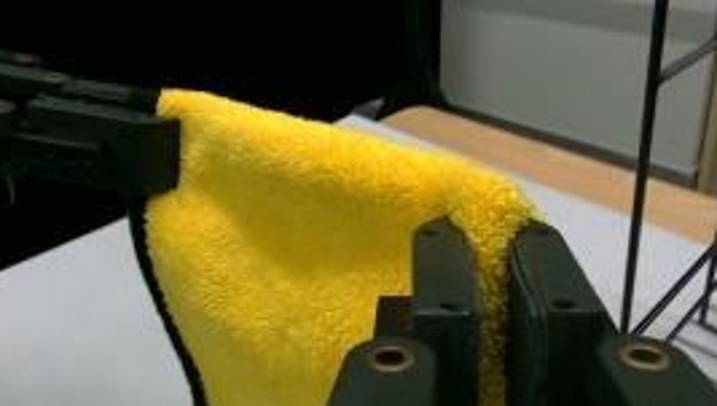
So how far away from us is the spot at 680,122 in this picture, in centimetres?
143.4 cm
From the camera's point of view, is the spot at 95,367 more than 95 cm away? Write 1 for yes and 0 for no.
0
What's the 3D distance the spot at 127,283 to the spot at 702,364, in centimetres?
40.9 cm
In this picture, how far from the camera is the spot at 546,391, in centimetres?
7.2 cm
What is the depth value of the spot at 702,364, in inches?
12.2 in
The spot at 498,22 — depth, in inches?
67.6 in
